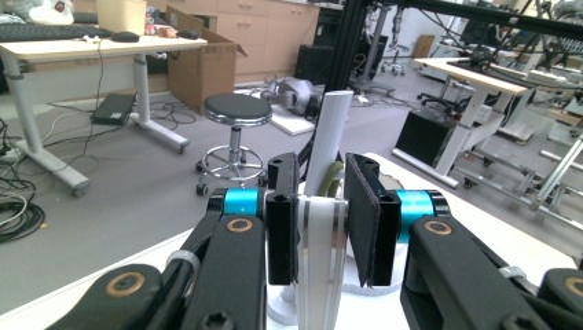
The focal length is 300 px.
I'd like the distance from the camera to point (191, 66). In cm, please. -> The camera is 211.9 cm from point (191, 66).
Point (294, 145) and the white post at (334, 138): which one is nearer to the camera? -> The white post at (334, 138) is nearer the lens.
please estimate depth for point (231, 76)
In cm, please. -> It's about 220.2 cm away.
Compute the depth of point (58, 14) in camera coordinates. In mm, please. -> It's about 1258 mm away.
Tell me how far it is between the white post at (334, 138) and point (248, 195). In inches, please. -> They're about 5.8 in apart.
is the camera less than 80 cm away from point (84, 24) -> nope
